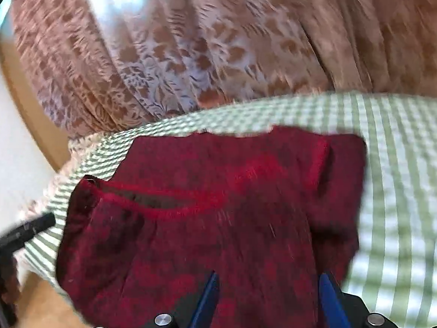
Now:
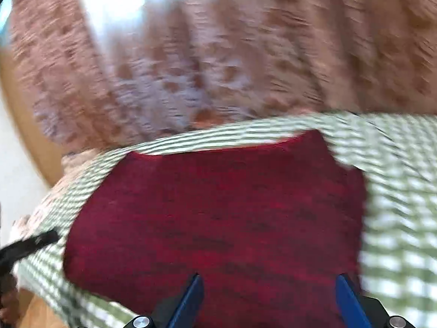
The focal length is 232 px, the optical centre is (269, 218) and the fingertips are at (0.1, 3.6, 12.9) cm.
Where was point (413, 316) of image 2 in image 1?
[412, 304]
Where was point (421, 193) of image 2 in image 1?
[428, 178]
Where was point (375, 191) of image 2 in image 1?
[379, 174]
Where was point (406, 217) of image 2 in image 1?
[410, 201]
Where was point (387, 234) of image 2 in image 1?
[390, 217]
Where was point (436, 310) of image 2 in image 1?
[436, 300]
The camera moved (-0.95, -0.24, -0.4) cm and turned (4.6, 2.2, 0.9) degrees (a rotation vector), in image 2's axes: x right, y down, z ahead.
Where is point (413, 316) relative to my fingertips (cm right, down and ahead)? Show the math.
Same point in image 1: (412, 304)
Lens distortion: too large to triangulate
Depth: about 15.8 cm
Right of the camera: about 12.3 cm
Down from the camera: about 8.4 cm
Offset = (right, down, depth) - fingertips = (12.3, 8.4, 15.8) - (0.1, 3.6, 12.9) = (12.2, 4.8, 2.9) cm
Between the fingers? no
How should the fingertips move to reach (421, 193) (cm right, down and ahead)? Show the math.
Same point in image 1: (428, 178)
Lens distortion: too large to triangulate
Depth: about 26.5 cm
Right of the camera: about 20.6 cm
Down from the camera: about -3.5 cm
Offset = (right, down, depth) - fingertips = (20.6, -3.5, 26.5) - (0.1, 3.6, 12.9) = (20.5, -7.1, 13.6) cm
Between the fingers? no
